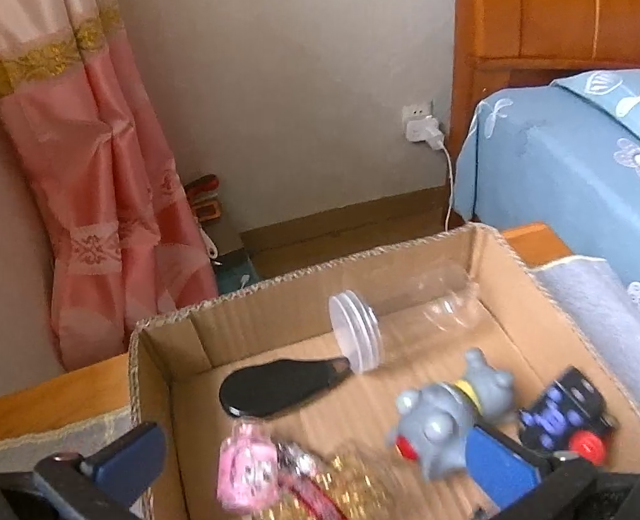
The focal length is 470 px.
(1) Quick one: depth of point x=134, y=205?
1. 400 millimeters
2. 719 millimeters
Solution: 2. 719 millimeters
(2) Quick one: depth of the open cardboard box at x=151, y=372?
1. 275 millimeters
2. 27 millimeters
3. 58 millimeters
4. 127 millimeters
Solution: 1. 275 millimeters
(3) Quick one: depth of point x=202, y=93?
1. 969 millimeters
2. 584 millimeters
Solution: 1. 969 millimeters
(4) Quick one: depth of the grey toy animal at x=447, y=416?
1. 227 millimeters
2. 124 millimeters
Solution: 1. 227 millimeters
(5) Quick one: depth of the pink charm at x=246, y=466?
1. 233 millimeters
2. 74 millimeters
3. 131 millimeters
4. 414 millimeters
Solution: 1. 233 millimeters
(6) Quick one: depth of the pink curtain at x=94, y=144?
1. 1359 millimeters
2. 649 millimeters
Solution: 2. 649 millimeters
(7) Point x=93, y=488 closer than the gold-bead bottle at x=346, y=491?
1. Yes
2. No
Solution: 1. Yes
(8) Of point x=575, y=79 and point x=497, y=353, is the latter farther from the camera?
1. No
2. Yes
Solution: 1. No
